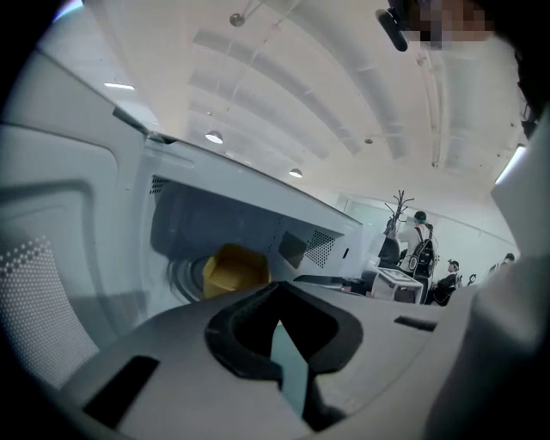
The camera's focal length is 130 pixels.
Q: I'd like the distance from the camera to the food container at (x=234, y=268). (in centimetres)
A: 29.1
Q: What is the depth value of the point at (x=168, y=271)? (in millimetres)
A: 194
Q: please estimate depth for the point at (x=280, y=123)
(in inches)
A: 148.7
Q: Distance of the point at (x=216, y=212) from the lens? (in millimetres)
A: 355
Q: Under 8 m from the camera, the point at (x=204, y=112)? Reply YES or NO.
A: YES.
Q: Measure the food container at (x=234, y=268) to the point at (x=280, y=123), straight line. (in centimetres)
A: 484.4
